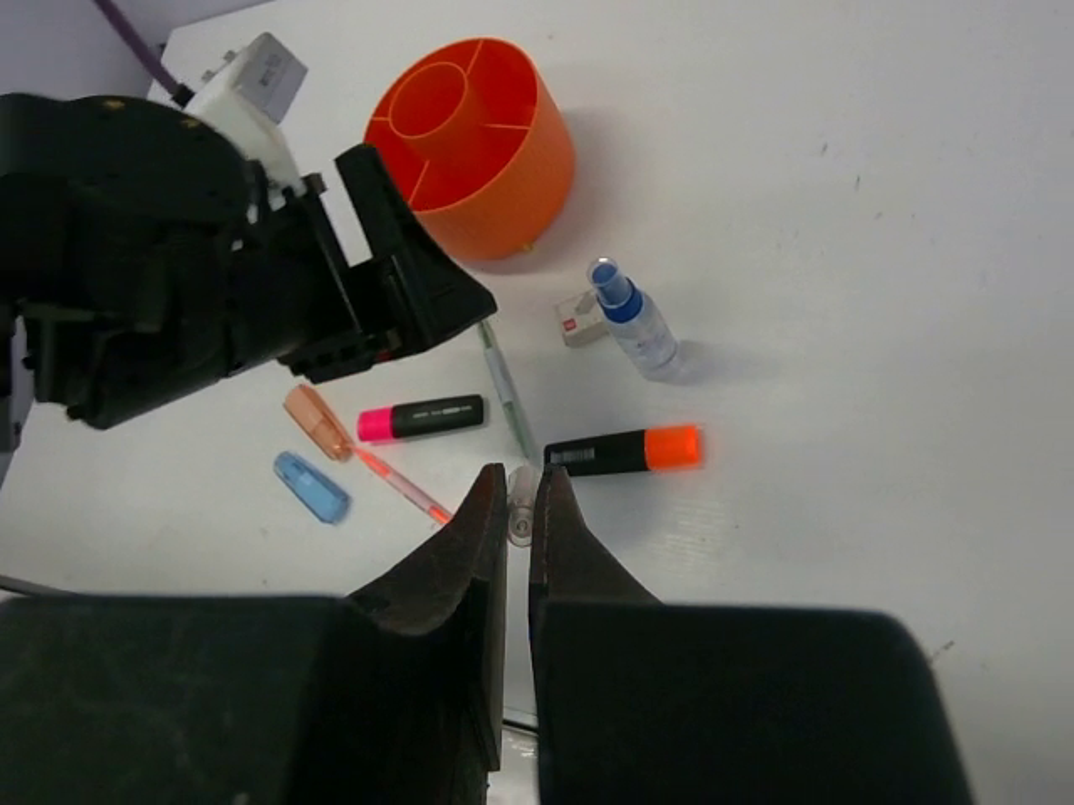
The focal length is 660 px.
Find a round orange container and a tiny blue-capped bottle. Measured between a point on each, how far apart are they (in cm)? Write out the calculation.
Round orange container: pixel (467, 133), depth ≈ 45.2 cm
Tiny blue-capped bottle: pixel (640, 331), depth ≈ 38.1 cm
Gap in the image plane ≈ 18.0 cm
Depth gap = 45.2 − 38.1 = 7.1 cm
Total distance = √(gap in the image plane² + depth gap²) = √(18.0² + 7.1²) = 19.3 cm
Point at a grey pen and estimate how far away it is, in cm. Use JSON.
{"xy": [497, 368], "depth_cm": 49.9}
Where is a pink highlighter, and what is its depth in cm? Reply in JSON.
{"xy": [408, 420], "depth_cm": 50.1}
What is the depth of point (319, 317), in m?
0.30
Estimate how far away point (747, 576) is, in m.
0.39
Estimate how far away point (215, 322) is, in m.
0.24
